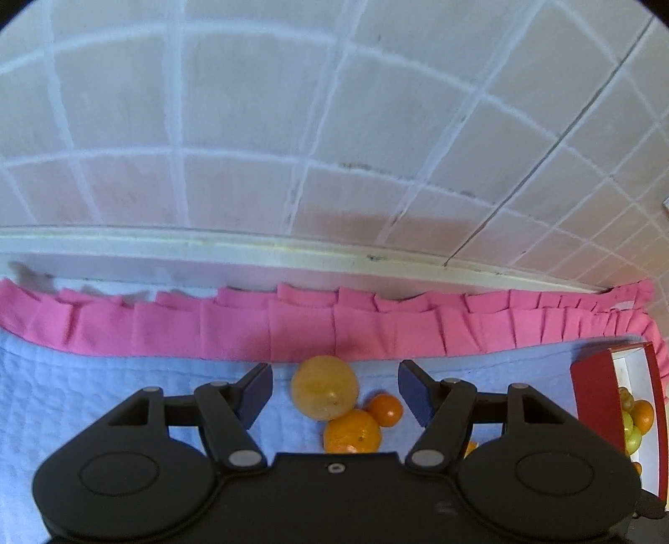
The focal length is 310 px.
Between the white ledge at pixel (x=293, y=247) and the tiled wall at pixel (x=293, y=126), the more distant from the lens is the white ledge.
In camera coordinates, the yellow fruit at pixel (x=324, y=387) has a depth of 0.181 m.
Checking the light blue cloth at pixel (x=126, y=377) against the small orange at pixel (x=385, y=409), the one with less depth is the light blue cloth.
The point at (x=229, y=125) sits 0.136 m from the camera.
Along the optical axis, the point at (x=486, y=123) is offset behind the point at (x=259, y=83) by 0.024 m.
